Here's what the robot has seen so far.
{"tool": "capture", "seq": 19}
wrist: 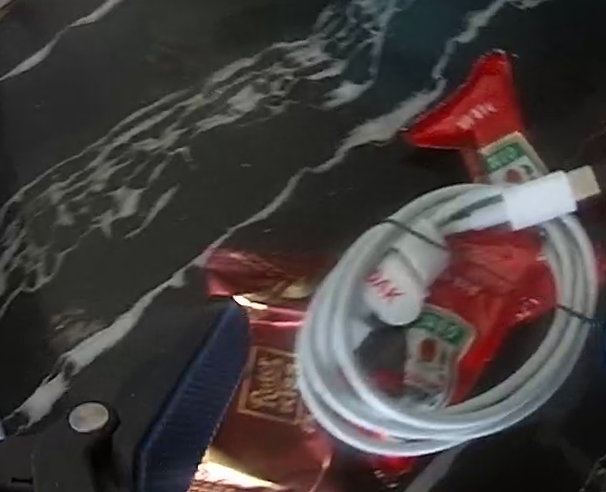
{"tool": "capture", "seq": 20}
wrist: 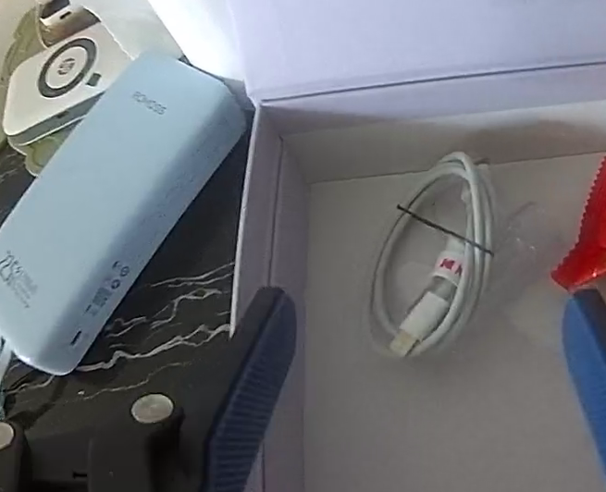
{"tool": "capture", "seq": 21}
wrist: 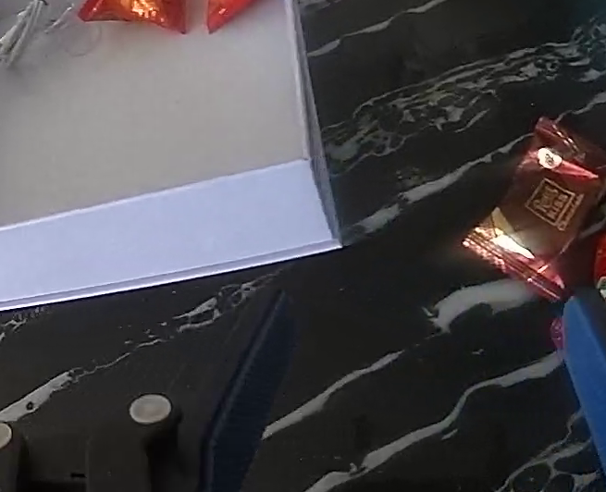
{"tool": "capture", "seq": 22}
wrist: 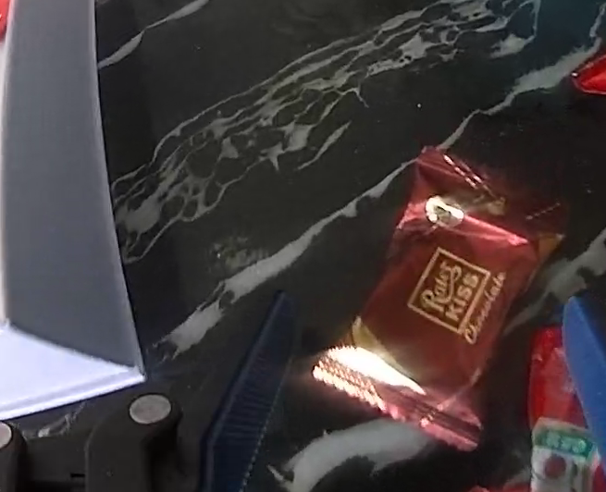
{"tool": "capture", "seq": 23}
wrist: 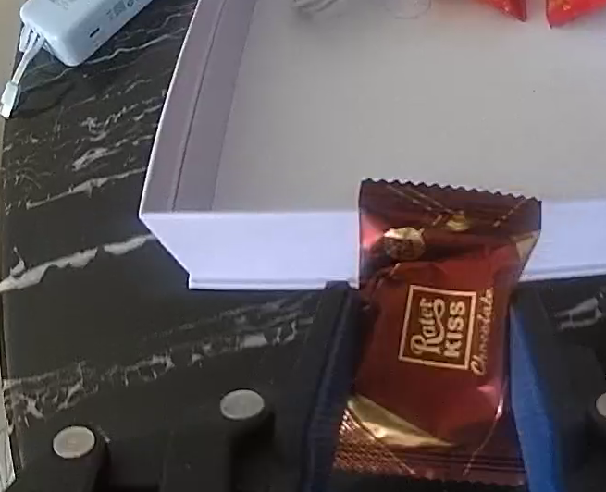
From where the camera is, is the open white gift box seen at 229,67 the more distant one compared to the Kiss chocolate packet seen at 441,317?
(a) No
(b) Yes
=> b
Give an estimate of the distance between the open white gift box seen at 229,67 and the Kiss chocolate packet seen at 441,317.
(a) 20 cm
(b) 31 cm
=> a
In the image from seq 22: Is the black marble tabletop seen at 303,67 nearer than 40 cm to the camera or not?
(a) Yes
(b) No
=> a
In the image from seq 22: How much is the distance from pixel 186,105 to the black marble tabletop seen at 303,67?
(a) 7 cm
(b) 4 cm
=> b
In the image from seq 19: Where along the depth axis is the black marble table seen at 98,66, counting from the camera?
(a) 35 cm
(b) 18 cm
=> b
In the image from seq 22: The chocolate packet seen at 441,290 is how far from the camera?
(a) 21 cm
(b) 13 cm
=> b
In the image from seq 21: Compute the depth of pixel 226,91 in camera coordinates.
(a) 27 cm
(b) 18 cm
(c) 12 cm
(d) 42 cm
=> a
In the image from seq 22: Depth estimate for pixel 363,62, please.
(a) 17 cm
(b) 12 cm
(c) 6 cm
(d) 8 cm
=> a
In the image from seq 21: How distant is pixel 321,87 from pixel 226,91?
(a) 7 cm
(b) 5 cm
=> b
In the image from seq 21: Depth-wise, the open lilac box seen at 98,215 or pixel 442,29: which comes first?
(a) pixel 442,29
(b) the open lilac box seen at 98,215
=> b
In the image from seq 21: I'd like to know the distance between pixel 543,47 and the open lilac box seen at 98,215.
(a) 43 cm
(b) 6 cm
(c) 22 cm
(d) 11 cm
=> c
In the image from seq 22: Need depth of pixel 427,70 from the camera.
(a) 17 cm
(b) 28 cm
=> a
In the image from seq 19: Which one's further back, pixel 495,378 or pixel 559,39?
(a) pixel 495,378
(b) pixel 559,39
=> b
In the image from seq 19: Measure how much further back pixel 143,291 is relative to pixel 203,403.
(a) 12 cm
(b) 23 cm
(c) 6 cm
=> c
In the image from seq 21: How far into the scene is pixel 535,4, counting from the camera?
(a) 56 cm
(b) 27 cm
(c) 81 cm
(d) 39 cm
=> b
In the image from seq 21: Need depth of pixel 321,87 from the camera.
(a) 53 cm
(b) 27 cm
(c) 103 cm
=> b
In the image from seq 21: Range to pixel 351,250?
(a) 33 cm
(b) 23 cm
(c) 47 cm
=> b
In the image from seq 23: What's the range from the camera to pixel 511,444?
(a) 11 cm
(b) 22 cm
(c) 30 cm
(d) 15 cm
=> a
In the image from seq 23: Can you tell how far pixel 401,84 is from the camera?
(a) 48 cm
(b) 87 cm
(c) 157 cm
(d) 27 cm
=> d
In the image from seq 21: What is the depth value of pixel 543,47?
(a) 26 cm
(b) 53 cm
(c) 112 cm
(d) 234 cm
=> a
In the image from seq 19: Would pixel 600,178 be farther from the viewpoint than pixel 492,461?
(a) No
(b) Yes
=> b
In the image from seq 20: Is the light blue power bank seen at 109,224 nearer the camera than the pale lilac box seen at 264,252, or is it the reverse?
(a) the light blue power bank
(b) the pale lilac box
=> b
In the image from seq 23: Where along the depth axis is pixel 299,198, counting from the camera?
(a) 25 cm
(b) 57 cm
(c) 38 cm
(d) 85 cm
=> a
